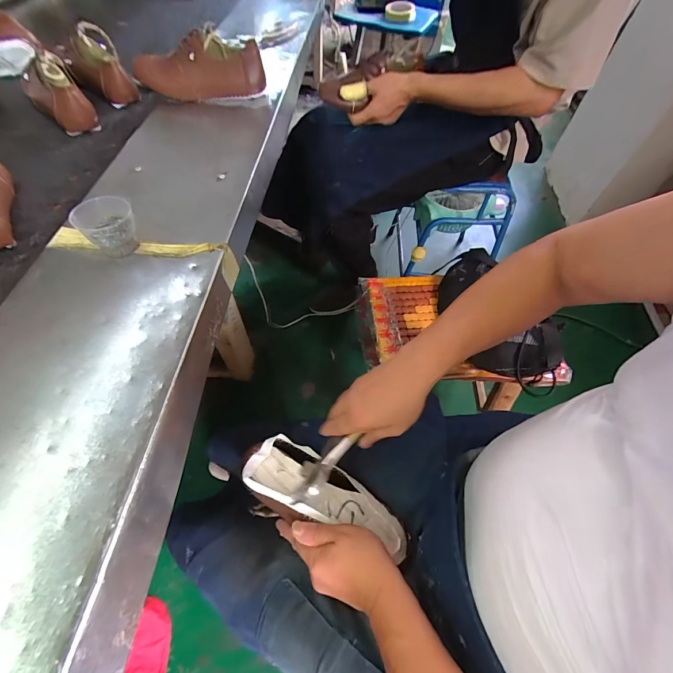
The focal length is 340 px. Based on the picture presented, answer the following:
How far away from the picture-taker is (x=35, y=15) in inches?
43.74

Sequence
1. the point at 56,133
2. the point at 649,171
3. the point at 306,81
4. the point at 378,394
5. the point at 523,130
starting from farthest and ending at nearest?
the point at 306,81 > the point at 649,171 > the point at 523,130 > the point at 56,133 > the point at 378,394

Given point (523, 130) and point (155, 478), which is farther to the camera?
point (523, 130)

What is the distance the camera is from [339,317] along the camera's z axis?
1.157m

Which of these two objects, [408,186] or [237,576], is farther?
[408,186]

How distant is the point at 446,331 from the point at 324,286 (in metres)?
0.855

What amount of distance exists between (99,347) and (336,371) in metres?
0.778

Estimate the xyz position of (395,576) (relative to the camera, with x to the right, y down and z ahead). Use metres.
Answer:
(0.059, 0.240, 0.336)

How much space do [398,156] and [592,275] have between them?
54.0 centimetres

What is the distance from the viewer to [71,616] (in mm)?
243

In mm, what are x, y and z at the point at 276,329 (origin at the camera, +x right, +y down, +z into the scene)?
(-197, -22, 1113)

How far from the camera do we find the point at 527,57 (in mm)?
543

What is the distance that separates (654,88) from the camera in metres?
0.858

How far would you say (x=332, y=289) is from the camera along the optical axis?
3.857 ft

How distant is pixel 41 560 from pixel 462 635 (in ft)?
1.193

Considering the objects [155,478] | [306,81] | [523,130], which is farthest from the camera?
[306,81]

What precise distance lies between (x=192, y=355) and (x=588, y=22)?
2.402 ft

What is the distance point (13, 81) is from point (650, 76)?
1.497 metres

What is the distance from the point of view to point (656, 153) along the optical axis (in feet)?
3.396

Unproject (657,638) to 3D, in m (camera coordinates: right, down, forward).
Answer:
(0.161, 0.152, 0.169)

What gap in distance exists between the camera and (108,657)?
0.249m

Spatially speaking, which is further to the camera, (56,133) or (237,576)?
(56,133)

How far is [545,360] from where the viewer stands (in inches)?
21.88
